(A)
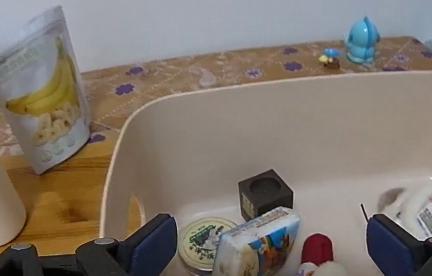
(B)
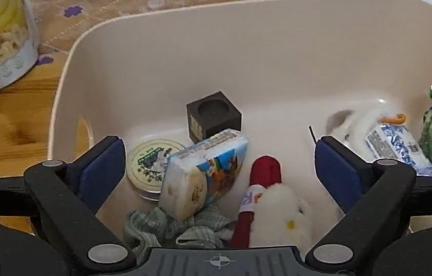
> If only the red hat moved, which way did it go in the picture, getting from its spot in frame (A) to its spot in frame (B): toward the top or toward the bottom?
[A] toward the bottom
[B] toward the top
[B] toward the top
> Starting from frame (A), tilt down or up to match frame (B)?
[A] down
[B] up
[A] down
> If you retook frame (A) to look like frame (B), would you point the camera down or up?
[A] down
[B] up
[A] down
